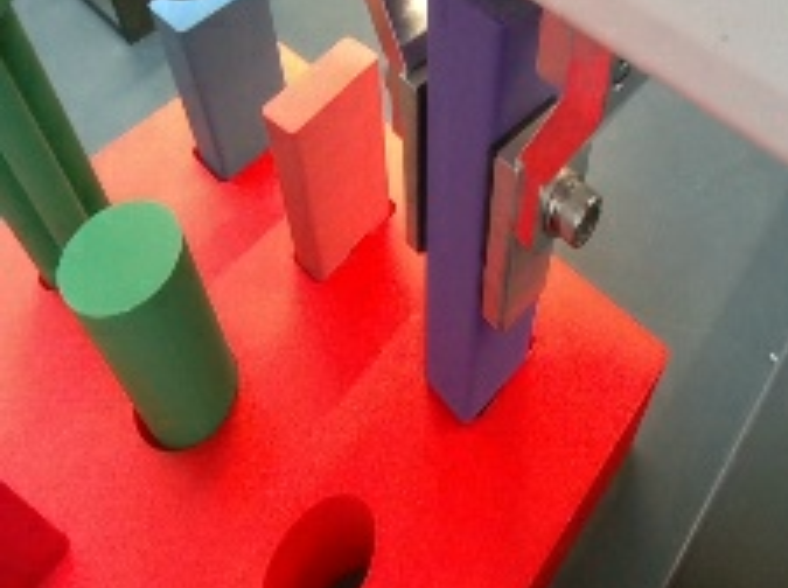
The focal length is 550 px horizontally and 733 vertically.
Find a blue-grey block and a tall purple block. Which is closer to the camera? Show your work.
Blue-grey block: pixel (218, 43), depth ≈ 20.4 cm
Tall purple block: pixel (485, 82), depth ≈ 10.9 cm
Comparison: 10.9 < 20.4
Closer: tall purple block
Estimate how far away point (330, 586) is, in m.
0.20
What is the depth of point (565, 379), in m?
0.19
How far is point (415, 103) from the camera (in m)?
0.13
